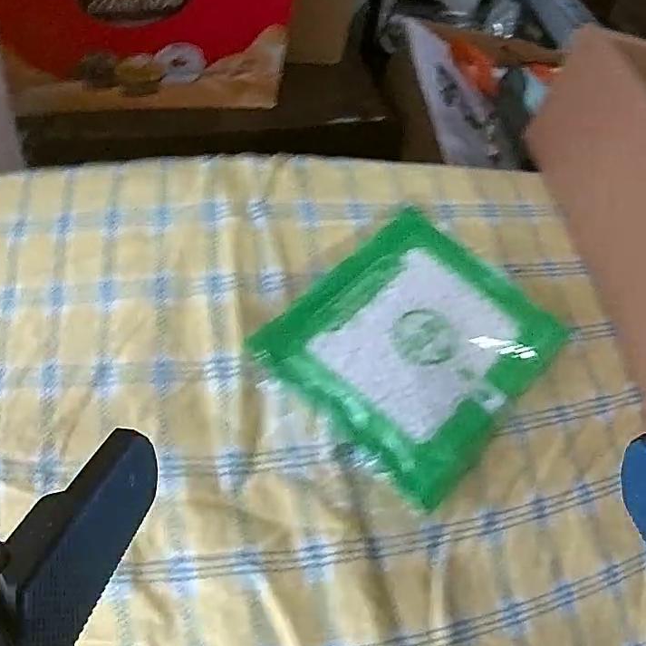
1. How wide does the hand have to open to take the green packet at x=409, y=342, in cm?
About 11.5 centimeters across.
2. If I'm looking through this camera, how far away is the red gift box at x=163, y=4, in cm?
46.8 centimeters or so.
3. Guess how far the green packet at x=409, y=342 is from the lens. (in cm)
The depth is 27.3 centimeters.
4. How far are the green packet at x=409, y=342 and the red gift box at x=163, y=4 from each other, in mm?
Just about 422 millimeters.
